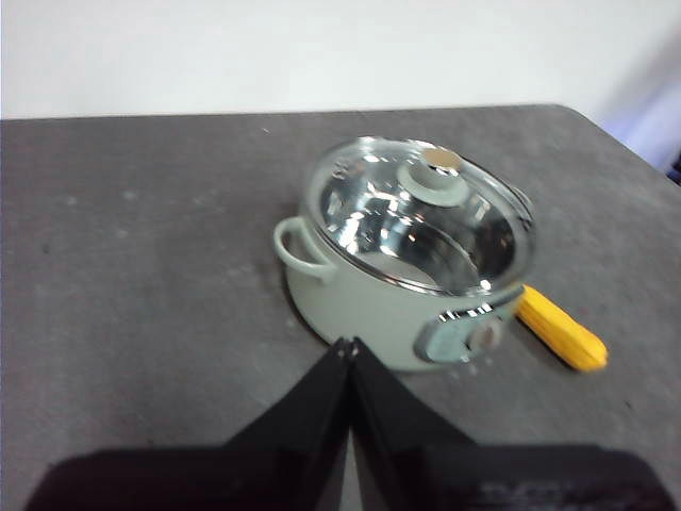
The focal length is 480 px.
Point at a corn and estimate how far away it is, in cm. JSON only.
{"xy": [560, 328], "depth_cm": 53.8}
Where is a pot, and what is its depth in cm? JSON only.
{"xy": [411, 266], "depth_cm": 59.9}
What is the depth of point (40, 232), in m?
0.537
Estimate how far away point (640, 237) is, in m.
0.767
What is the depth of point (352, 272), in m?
0.407
